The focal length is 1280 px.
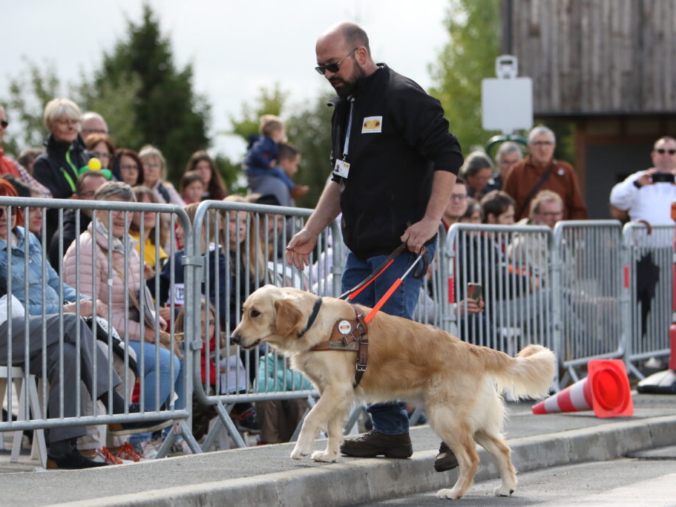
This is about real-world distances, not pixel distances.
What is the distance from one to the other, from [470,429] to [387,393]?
17.6 inches

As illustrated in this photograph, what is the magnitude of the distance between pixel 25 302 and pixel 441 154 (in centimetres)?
227

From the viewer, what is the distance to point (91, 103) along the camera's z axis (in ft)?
168

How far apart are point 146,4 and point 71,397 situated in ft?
178

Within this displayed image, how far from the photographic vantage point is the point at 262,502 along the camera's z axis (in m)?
5.92

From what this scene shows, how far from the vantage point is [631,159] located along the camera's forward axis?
24806 millimetres

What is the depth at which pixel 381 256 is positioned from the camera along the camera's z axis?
6662 mm

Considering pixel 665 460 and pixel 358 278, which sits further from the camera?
pixel 665 460

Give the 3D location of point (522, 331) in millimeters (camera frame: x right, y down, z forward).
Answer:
(1487, 630, 10365)

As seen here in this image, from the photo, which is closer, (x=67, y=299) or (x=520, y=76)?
(x=67, y=299)

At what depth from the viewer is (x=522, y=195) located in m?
13.3

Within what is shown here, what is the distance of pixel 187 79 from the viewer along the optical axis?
57745mm

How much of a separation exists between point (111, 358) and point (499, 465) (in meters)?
2.16

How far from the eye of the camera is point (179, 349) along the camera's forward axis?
7.63 metres

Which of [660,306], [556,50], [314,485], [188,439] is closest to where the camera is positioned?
[314,485]

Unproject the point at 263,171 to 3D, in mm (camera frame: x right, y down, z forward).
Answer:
(-811, -891, 13917)

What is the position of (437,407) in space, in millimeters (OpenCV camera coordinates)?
(490, 760, 6323)

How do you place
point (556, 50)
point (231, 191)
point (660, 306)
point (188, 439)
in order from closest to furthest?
point (188, 439)
point (660, 306)
point (556, 50)
point (231, 191)

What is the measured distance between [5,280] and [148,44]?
53079 millimetres

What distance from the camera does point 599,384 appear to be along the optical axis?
933cm

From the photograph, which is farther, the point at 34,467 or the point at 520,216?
the point at 520,216

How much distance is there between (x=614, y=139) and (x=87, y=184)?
1698cm

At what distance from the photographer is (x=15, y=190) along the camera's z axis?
8.17m
